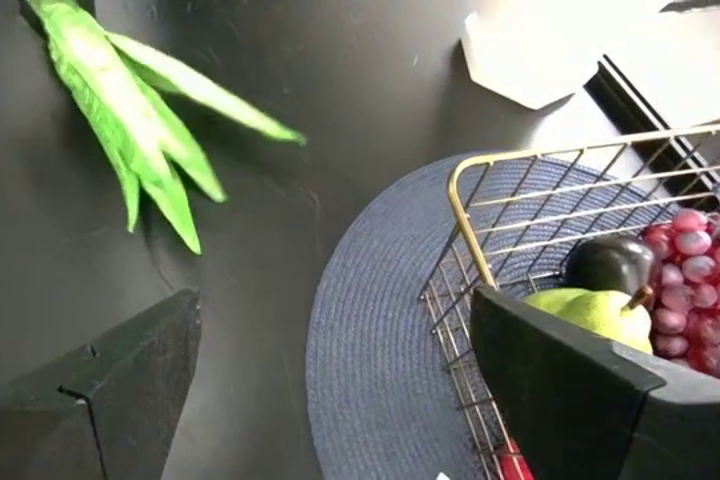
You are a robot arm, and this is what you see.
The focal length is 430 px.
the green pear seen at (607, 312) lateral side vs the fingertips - Right.
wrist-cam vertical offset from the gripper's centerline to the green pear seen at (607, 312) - 5 cm down.
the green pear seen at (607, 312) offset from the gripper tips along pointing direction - 9 cm.
